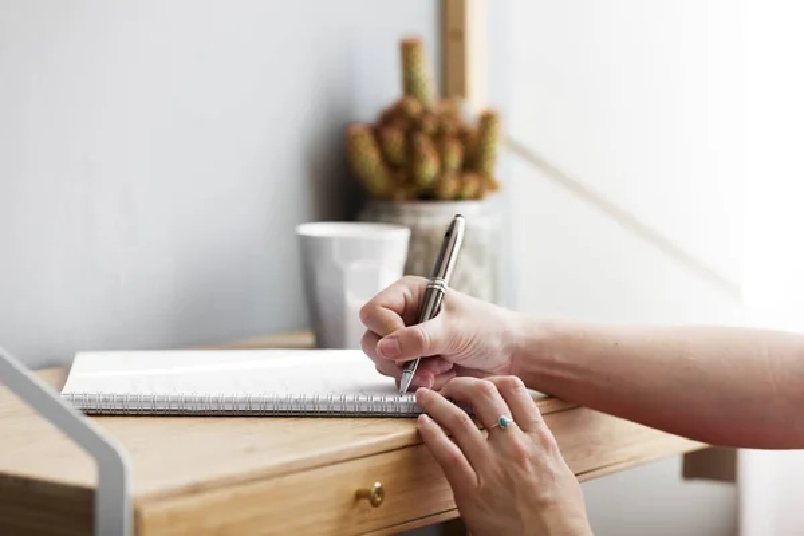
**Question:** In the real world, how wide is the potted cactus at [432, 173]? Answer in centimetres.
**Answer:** 12.8 centimetres

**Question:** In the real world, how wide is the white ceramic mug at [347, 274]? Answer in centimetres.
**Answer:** 7.6 centimetres

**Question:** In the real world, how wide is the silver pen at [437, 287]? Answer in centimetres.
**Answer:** 1.3 centimetres

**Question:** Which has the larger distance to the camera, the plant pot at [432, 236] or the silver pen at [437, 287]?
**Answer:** the plant pot

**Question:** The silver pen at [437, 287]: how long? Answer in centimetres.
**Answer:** 13.7 centimetres

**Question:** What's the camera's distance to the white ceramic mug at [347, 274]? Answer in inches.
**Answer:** 62.0 inches

